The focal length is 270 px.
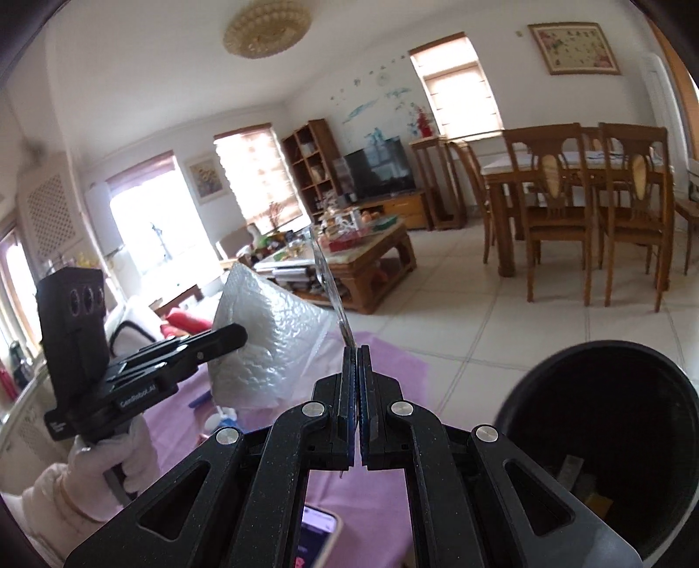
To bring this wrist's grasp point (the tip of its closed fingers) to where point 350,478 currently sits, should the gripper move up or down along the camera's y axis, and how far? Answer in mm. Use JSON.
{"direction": "down", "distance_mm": 156}

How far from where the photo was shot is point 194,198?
3.140 meters

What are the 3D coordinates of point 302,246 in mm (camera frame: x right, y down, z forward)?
(-452, -439, 2538)

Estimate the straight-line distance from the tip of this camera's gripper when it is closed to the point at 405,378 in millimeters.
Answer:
242

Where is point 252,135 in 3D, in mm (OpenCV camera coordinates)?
(-1581, -2554, 3680)

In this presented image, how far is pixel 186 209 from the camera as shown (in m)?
3.072

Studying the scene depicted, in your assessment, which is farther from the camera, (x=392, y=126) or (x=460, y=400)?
(x=392, y=126)

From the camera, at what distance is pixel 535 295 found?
1.412m

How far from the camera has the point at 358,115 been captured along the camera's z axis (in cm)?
334.0

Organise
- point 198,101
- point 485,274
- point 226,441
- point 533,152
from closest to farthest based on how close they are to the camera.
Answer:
point 226,441, point 533,152, point 485,274, point 198,101

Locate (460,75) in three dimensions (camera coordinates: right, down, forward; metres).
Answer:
(1.325, -2.596, 2.266)

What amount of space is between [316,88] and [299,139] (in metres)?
0.949

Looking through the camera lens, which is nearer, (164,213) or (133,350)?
(133,350)

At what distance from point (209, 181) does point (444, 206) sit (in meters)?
3.214

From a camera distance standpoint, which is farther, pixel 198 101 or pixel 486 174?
pixel 198 101

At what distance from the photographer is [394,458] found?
0.223 feet

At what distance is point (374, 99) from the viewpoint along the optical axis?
10.046 feet

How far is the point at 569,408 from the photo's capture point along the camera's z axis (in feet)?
0.816

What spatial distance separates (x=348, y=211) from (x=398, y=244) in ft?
1.771

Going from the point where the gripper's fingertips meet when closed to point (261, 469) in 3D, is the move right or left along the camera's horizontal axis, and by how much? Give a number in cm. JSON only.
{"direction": "left", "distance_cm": 2.3}

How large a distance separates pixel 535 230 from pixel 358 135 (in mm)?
3188

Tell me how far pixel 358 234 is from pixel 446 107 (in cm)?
224.0

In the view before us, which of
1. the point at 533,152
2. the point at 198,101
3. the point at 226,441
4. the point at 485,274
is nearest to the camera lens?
the point at 226,441

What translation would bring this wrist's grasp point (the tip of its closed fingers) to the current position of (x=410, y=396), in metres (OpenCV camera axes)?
(0.073, 0.092, 0.185)

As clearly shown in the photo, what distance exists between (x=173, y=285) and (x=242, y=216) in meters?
1.419

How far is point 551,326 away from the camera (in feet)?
3.767

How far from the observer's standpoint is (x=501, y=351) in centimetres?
117.2
